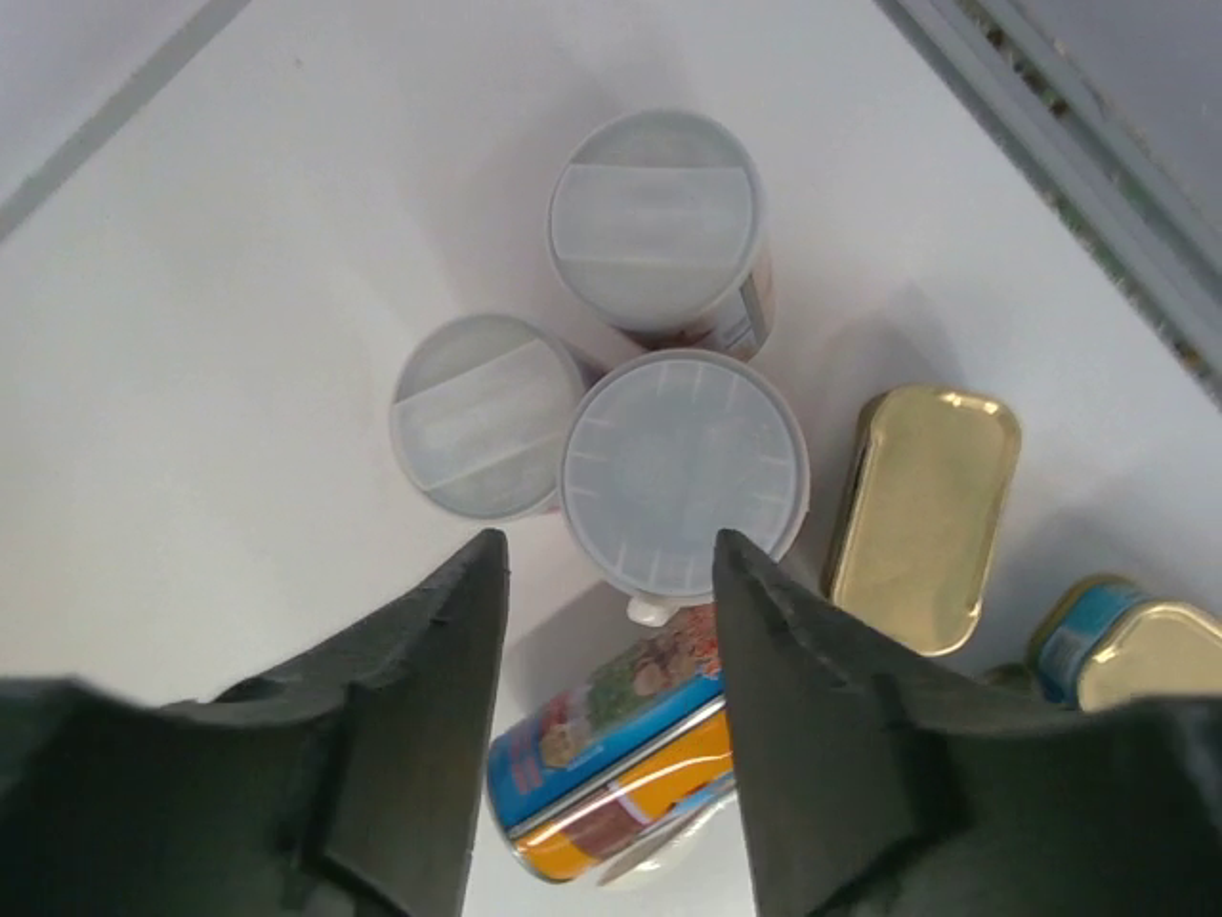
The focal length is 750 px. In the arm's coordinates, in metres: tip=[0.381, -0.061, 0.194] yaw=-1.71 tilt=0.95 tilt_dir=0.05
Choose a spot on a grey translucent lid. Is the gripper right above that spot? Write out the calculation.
Grey translucent lid: at (684, 449)
Spot straight below the gripper: (653, 527)
Offset right in the image ≈ 0.008 m
Offset up in the image ≈ 0.019 m
Image right, in the arm's axes = (cos(yaw), sin(yaw)) = (cos(-1.71), sin(-1.71)) = (-0.139, -0.990)
Image up, in the arm's axes = (-sin(yaw), cos(yaw)) = (0.990, -0.139)
Move = offset right · image right + offset up · image up = 0.008 · (-0.139, -0.990) + 0.019 · (0.990, -0.139) = (0.018, -0.011) m
Goal = tip + move = (0.381, -0.061) + (0.018, -0.011) = (0.399, -0.072) m
Distance to move = √(0.018² + (-0.011)²) = 0.021 m
Lined up (within 0.02 m)? 0.021 ≥ 0.02, so no
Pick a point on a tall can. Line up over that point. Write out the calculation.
Tall can: at (655, 218)
Spot straight below the gripper: (653, 527)
Offset right in the image ≈ -0.003 m
Offset up in the image ≈ 0.088 m
Image right, in the arm's axes = (cos(yaw), sin(yaw)) = (cos(-1.71), sin(-1.71)) = (-0.139, -0.990)
Image up, in the arm's axes = (-sin(yaw), cos(yaw)) = (0.990, -0.139)
Move = offset right · image right + offset up · image up = -0.003 · (-0.139, -0.990) + 0.088 · (0.990, -0.139) = (0.088, -0.009) m
Goal = tip + move = (0.381, -0.061) + (0.088, -0.009) = (0.469, -0.070) m
Distance to move = √(0.088² + (-0.009)²) = 0.088 m
Lined up before the move (within 0.02 m)? 0.088 ≥ 0.02, so no
